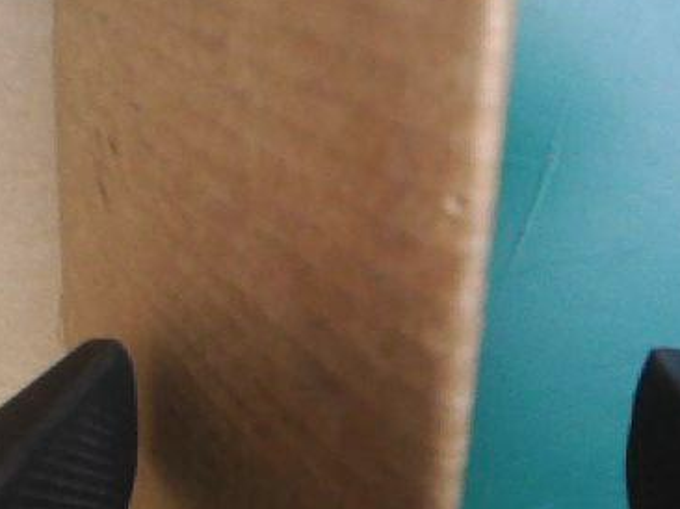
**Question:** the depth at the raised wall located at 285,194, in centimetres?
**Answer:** around 9.5 centimetres

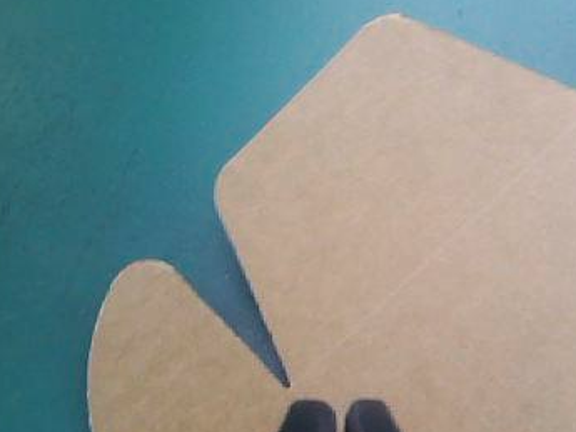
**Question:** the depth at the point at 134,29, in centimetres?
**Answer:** around 48.2 centimetres

